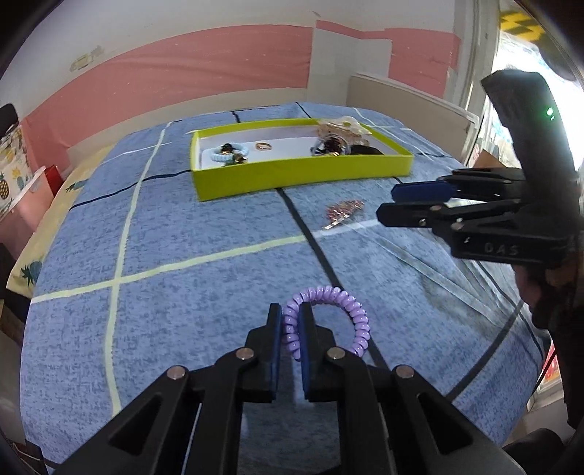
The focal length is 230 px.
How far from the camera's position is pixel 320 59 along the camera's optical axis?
1.05 meters

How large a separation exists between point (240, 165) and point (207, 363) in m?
0.16

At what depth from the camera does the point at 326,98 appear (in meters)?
1.27

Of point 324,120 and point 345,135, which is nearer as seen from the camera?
point 345,135

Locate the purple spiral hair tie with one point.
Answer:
[328,314]

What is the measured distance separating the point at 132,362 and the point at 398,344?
0.16m

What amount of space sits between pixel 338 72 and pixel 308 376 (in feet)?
5.48

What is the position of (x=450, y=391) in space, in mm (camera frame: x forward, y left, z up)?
(91, -101, -87)

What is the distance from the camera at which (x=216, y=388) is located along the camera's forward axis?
0.06 metres

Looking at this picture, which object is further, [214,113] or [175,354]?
[214,113]

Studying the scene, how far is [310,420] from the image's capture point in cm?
8.9

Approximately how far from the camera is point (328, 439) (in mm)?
81

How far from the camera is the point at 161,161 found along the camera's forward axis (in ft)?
0.90

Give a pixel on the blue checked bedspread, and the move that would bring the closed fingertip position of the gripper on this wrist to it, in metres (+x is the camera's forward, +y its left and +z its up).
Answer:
(175, 234), offset (0.045, 0.097, 0.049)

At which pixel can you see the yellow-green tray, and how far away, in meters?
(303,172), 0.219 meters

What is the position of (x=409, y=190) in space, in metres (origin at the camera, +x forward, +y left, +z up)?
(0.167, -0.103, 0.052)

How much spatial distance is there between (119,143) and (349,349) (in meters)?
0.58

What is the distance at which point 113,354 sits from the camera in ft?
0.33

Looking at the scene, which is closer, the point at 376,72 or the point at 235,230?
the point at 235,230

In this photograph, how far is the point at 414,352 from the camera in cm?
11.4
